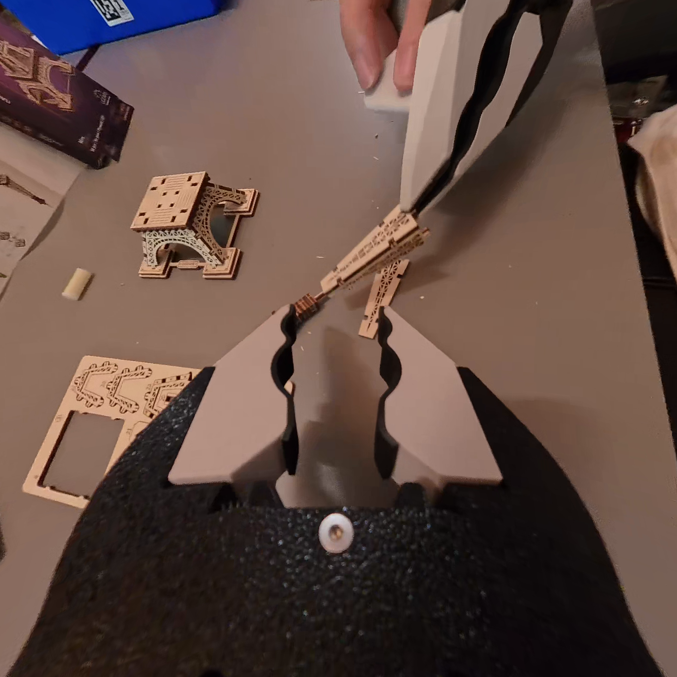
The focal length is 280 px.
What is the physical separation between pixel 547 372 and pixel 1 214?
0.437 metres

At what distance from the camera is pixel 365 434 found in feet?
0.513

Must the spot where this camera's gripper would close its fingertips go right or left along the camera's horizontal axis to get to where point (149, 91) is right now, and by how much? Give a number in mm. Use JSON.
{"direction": "left", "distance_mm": 220}

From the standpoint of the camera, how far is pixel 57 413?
0.642ft

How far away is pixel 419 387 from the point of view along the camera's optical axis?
86mm

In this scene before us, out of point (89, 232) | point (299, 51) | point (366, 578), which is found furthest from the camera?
point (299, 51)

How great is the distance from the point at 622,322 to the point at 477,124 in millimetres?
127

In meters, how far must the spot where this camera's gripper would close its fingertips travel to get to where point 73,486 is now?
0.198

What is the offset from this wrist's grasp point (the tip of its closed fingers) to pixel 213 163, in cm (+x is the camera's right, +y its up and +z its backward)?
(-11.6, 14.8, -11.1)

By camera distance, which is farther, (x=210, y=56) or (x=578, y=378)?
(x=210, y=56)

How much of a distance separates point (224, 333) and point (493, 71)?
202 millimetres

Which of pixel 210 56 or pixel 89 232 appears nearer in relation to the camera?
pixel 89 232

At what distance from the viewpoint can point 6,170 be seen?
0.833 feet

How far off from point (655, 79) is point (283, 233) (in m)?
0.394

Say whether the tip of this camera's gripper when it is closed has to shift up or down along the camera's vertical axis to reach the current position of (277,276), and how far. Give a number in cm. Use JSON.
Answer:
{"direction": "up", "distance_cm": 3.1}

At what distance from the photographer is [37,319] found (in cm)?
23.5

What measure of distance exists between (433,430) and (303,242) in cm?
17.5

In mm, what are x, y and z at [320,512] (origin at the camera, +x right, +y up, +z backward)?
(-3, -32, -53)

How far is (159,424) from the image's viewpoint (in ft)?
0.245

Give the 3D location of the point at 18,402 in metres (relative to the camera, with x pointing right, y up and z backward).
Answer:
(-0.235, -0.047, -0.209)

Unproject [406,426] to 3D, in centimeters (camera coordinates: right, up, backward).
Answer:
(1.8, -2.3, -7.4)

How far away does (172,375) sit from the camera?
0.622ft

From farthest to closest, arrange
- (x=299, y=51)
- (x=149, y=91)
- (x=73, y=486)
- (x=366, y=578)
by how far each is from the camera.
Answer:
(x=149, y=91) → (x=299, y=51) → (x=73, y=486) → (x=366, y=578)

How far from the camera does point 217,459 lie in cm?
6.6

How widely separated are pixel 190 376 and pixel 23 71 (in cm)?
33.1

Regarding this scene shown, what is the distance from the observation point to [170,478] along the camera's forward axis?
0.062 m

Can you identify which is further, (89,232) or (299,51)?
(299,51)
